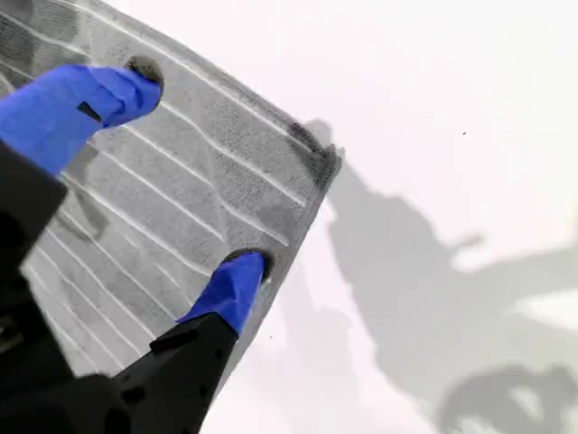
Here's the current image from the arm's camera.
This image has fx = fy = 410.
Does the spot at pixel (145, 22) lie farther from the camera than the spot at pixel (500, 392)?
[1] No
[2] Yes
2
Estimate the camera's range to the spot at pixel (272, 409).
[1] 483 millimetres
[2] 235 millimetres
2
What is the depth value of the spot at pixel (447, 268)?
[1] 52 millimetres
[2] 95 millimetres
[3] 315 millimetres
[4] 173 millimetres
4
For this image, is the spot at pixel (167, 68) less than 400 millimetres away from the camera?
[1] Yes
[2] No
1
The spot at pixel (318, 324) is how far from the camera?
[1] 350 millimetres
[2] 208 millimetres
2
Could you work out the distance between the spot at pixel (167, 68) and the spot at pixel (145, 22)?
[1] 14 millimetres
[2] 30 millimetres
2
